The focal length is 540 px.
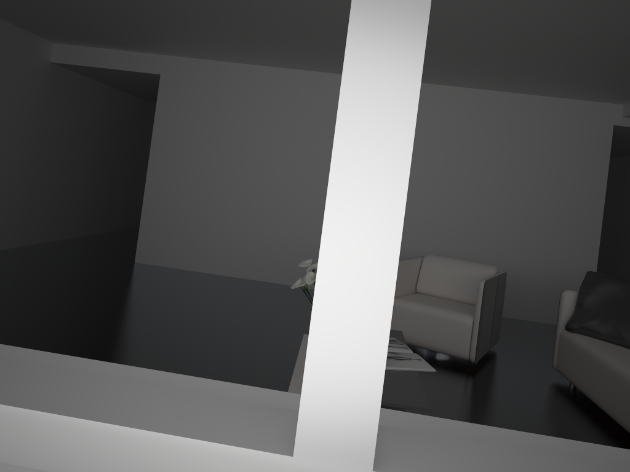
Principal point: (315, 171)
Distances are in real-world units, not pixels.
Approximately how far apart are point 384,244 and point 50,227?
293 inches

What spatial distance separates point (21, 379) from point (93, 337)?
3290mm

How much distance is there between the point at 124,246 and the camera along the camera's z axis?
24.6 feet

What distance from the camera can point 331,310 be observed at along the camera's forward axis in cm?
55

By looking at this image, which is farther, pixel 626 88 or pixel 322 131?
pixel 322 131

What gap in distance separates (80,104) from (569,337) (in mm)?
6494

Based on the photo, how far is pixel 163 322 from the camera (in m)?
4.14

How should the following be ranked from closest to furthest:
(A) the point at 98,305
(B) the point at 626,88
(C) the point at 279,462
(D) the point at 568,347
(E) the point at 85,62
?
(C) the point at 279,462 → (D) the point at 568,347 → (A) the point at 98,305 → (B) the point at 626,88 → (E) the point at 85,62

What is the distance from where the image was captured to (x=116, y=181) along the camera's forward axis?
8.76 meters

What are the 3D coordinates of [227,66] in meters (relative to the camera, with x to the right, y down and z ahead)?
(-1.03, -1.24, 6.40)

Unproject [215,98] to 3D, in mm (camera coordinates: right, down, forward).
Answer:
(-1183, -865, 6409)

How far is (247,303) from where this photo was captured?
5.11 metres

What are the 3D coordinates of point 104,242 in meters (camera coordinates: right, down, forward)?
(-2.97, 1.01, 7.63)

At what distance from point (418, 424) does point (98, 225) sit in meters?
8.32

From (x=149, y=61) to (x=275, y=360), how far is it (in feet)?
13.9

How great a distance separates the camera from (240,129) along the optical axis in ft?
20.9

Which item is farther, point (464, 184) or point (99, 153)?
point (99, 153)

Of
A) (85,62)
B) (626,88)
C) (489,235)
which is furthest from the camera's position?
(85,62)

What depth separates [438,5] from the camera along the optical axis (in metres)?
3.64

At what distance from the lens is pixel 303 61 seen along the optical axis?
5.85m

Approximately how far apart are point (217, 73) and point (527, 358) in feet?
14.5

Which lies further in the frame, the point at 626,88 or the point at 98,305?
the point at 626,88

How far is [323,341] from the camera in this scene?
0.54 m
